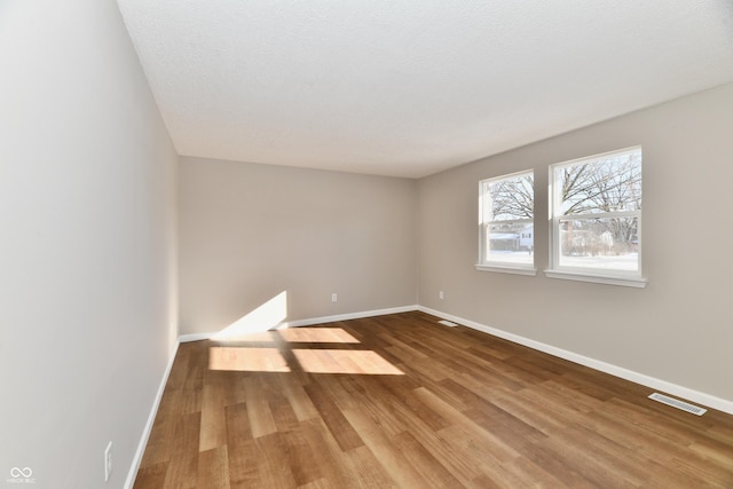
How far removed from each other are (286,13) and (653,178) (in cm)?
308

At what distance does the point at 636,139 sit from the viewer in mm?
2693

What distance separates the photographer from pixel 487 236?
14.1 feet

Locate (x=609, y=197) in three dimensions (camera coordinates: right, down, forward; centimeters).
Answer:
(233, -45, 295)

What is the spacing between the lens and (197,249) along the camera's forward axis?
3955 mm

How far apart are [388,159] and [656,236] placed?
2898 mm

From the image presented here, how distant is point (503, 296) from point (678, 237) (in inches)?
70.7

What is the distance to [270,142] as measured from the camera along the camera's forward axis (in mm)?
3424

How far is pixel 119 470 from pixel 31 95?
1.59 metres

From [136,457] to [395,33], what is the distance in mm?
2723

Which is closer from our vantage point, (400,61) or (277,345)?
(400,61)

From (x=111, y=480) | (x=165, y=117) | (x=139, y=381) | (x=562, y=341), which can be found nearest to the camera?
(x=111, y=480)

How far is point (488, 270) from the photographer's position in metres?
4.12

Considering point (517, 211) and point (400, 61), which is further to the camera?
point (517, 211)

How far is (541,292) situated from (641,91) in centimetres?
207

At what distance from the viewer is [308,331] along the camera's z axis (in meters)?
4.27

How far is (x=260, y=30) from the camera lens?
1620 millimetres

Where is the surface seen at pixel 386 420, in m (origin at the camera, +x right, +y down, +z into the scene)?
(0.14, 1.24, 2.16)

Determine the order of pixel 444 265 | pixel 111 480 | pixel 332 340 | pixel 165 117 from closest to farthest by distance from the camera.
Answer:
pixel 111 480 < pixel 165 117 < pixel 332 340 < pixel 444 265

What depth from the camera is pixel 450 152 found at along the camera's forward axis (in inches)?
153

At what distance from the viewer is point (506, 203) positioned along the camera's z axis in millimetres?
4043

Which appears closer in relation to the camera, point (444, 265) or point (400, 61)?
point (400, 61)

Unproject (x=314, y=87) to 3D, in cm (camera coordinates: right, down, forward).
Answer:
(-38, -114, 222)
